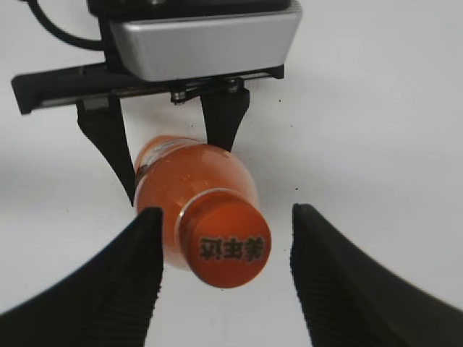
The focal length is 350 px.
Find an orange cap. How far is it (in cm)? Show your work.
Location: (224, 234)
Opposite edges: (203, 195), (246, 282)
Span in the image = √((246 - 203)² + (282 - 195)²) = 97 px
Actual span ≈ 3.2 cm
Depth = focal length · actual span / span in the image = 350 · 3.2 / 97 = 11.5 cm
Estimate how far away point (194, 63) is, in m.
0.14
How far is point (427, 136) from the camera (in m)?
0.42
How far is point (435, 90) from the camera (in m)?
0.42
